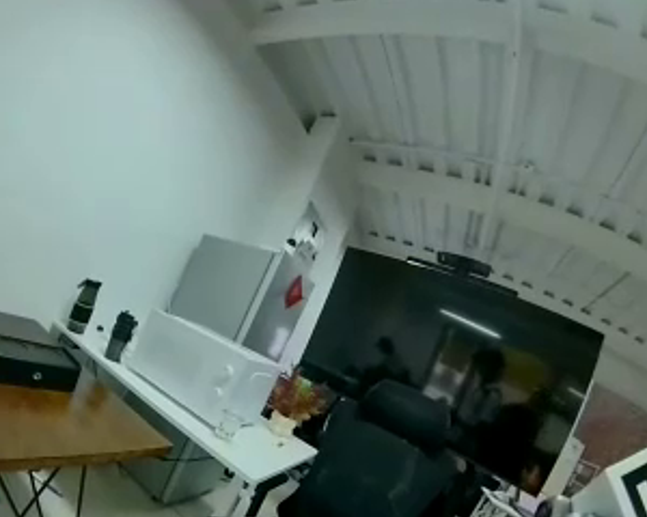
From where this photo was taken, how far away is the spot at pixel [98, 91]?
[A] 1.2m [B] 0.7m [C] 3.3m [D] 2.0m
[A] 1.2m
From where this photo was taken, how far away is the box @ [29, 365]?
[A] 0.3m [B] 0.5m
[B] 0.5m
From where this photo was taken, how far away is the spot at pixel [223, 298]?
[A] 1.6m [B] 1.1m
[A] 1.6m
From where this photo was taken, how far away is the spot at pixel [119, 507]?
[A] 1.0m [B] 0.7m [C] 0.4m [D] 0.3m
[A] 1.0m
